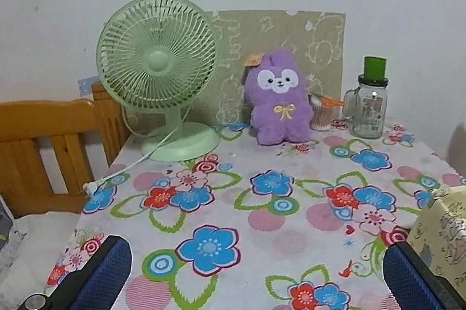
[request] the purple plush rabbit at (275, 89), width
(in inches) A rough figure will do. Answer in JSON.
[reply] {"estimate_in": 5}
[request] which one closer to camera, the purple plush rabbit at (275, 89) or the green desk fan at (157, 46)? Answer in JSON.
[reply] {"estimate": "green desk fan"}
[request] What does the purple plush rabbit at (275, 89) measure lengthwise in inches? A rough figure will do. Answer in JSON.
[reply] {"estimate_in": 8}
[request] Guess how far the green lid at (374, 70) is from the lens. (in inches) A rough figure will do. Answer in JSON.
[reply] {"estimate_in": 25}
